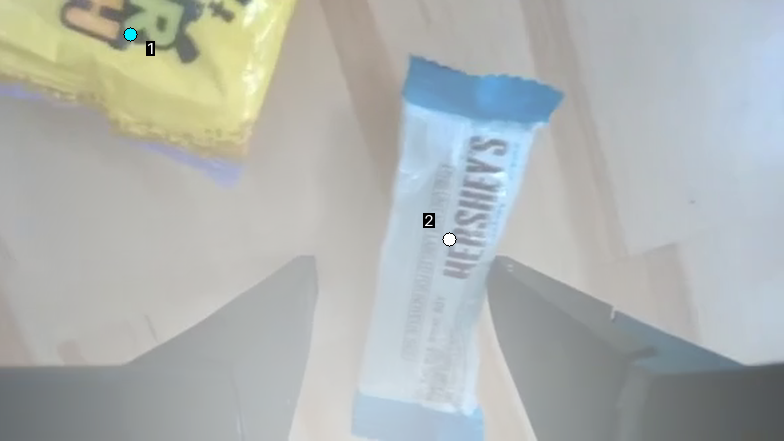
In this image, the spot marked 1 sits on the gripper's left.
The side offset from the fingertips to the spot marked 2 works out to 0.8 cm to the right.
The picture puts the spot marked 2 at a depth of 9.5 cm.
